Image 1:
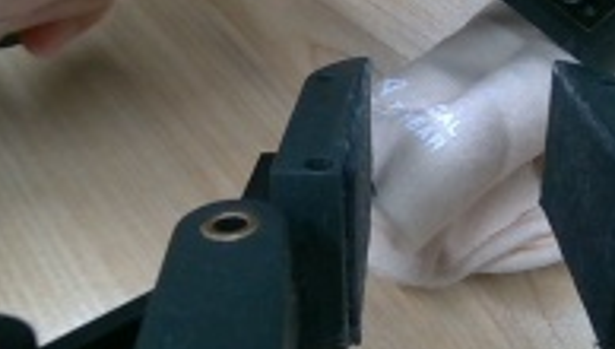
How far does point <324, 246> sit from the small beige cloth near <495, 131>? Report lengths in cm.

around 4.9cm

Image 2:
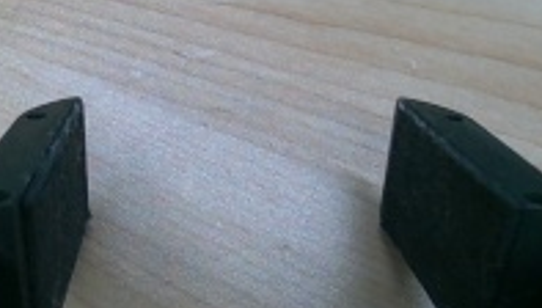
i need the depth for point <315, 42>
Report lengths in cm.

around 12.7cm

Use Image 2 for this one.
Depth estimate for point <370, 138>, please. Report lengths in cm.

around 11.8cm

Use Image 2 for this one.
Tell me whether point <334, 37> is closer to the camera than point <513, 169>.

no

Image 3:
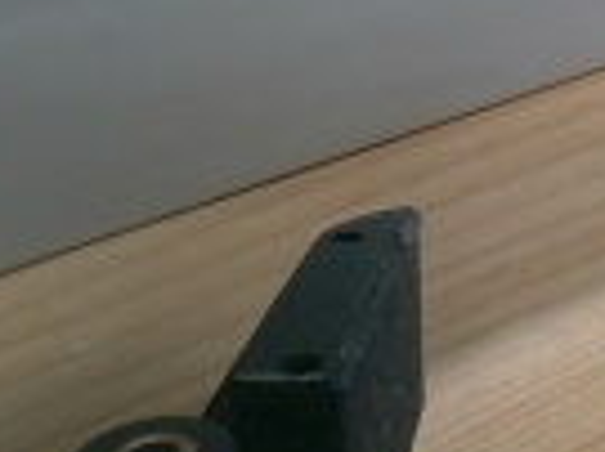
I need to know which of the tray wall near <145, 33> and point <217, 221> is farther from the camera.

point <217, 221>

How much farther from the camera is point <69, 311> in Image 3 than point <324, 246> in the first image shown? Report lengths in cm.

8.8cm

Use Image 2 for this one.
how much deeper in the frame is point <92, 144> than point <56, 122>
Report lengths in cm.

around 3.1cm

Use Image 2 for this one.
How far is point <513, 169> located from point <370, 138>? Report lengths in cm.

around 4.3cm

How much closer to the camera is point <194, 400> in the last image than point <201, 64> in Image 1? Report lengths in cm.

3.4cm

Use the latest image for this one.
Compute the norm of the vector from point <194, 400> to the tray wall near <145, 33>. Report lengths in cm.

around 6.1cm

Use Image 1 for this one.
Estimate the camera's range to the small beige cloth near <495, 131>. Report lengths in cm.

around 11.0cm

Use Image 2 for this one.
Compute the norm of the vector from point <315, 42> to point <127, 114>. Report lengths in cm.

around 4.2cm

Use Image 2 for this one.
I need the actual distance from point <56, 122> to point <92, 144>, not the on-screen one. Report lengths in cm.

around 3.1cm

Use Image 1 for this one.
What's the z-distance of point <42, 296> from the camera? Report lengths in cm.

around 16.8cm

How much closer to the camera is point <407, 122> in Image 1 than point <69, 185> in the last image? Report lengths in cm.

3.2cm

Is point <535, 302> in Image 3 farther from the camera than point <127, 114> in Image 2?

yes

